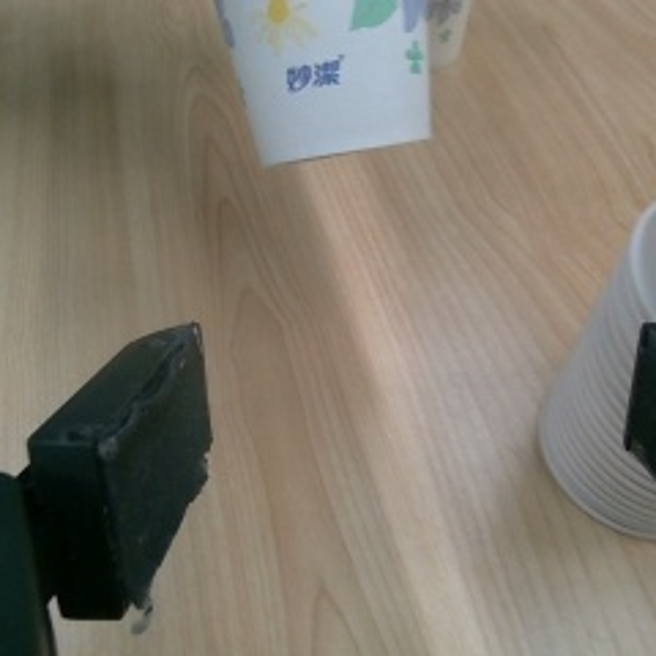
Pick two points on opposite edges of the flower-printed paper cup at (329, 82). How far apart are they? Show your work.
True size ≈ 5.3 cm
Opposite edges: (241, 82), (427, 82)
Size in pixels = 427 − 241 = 186 px
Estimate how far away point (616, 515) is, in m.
0.194
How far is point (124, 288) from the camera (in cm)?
26.0
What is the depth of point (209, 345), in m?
0.244
